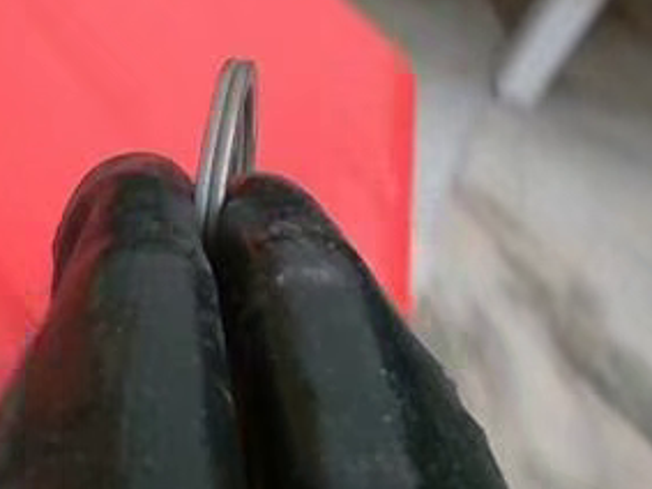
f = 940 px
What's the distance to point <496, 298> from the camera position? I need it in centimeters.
It's roughly 81.9 cm from the lens.
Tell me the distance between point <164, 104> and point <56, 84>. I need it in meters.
I get 0.026 m.
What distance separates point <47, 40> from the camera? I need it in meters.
Its depth is about 0.219 m.
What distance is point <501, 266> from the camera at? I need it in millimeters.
It's roughly 841 mm from the lens.
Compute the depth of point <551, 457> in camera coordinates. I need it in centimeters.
74.7 cm from the camera.
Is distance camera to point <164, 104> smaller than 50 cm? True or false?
True.
